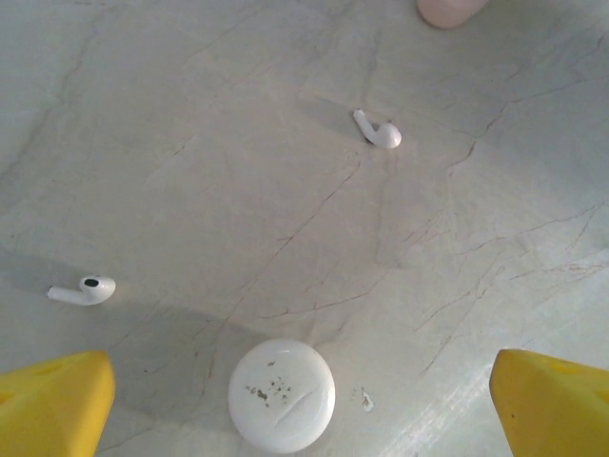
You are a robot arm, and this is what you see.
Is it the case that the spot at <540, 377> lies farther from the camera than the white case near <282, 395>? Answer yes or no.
no
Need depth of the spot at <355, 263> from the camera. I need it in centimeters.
The spot at <355, 263> sits about 20.5 centimeters away.
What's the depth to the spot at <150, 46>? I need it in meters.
Maybe 0.225 meters.
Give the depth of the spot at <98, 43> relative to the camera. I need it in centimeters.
The depth is 22.2 centimeters.
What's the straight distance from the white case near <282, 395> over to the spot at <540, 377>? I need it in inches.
4.5 inches
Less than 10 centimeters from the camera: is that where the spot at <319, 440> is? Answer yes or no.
no
